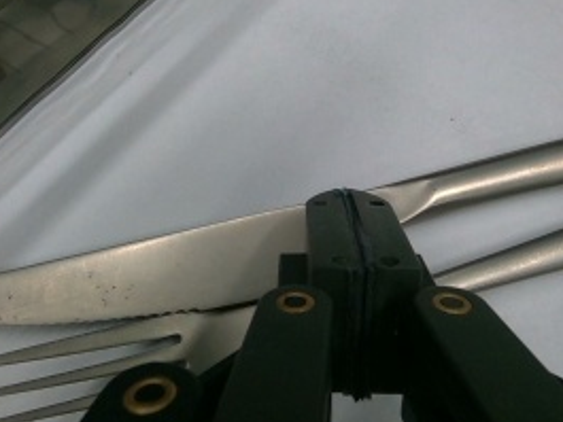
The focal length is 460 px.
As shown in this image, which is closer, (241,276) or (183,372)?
(183,372)

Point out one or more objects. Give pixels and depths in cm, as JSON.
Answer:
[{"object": "knife", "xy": [175, 268], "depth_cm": 11.0}]

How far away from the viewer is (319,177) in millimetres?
122

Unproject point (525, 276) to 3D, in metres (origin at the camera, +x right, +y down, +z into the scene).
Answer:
(0.059, 0.016, 0.109)

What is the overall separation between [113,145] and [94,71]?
2.7 cm

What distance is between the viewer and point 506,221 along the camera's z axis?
0.374ft

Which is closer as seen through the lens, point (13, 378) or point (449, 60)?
point (13, 378)

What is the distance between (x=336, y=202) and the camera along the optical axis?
0.095 meters

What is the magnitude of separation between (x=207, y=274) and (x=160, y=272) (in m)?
0.011

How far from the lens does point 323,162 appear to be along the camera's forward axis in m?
0.124

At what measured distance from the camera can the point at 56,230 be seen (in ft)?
0.401

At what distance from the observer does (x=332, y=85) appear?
0.132 metres

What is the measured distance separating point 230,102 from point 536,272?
0.302 feet

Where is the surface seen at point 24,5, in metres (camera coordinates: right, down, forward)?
(-0.063, -0.051, 0.115)

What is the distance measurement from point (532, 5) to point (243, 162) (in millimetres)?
103

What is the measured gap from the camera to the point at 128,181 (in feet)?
0.413

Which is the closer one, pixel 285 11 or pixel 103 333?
pixel 103 333

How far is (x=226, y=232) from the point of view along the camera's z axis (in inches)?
4.39
